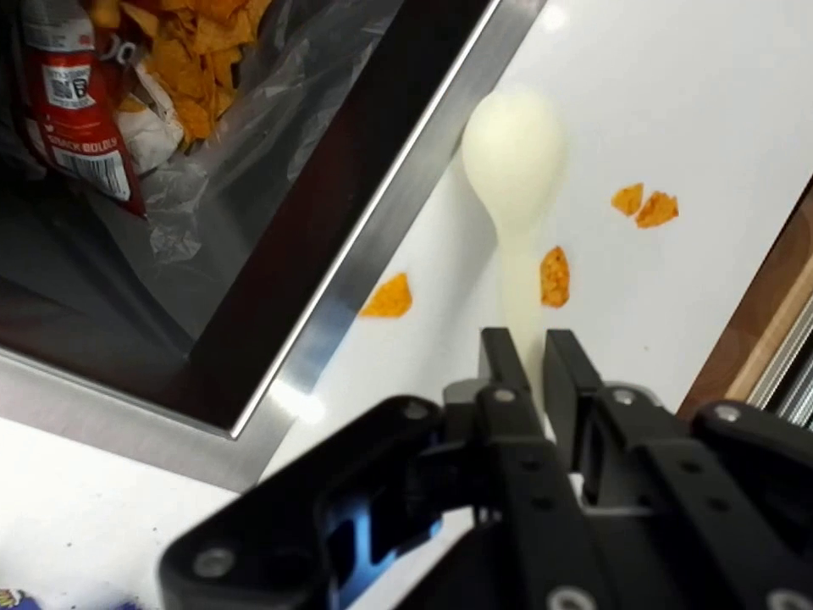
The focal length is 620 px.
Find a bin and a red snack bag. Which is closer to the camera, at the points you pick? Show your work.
Bin: pixel (423, 161), depth ≈ 21.9 cm
Red snack bag: pixel (76, 110), depth ≈ 37.0 cm
Depths: 21.9 < 37.0
Answer: bin
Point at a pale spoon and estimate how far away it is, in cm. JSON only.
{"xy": [516, 195], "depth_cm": 19.3}
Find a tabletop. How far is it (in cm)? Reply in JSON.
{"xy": [738, 102], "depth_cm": 29.6}
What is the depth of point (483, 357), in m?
0.159
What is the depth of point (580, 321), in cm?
28.0
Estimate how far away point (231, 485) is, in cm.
21.3
